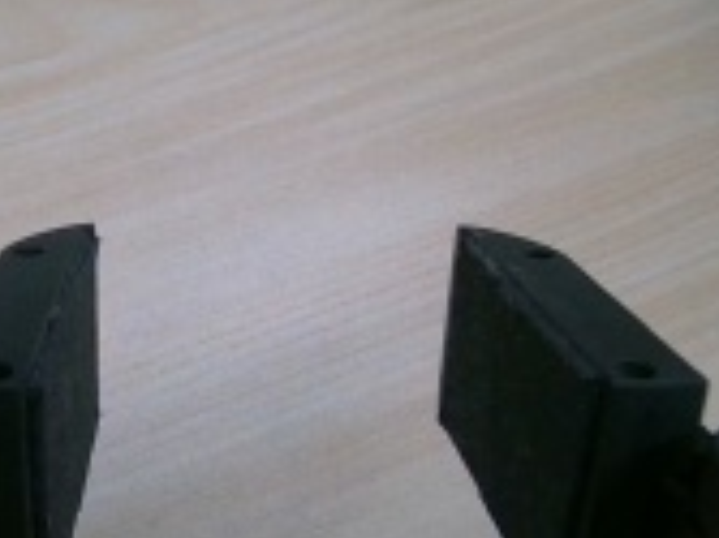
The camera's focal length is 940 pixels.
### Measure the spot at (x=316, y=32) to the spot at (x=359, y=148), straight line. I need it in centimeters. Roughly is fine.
Approximately 3 centimeters.

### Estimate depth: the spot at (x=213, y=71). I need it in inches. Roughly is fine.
That's 8 inches.

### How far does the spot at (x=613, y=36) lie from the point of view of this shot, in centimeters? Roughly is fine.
Around 23 centimeters.

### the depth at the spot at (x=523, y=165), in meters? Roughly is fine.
The depth is 0.20 meters.

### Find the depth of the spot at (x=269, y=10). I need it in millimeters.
It's about 208 millimeters away.

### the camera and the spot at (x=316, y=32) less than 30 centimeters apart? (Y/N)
Y

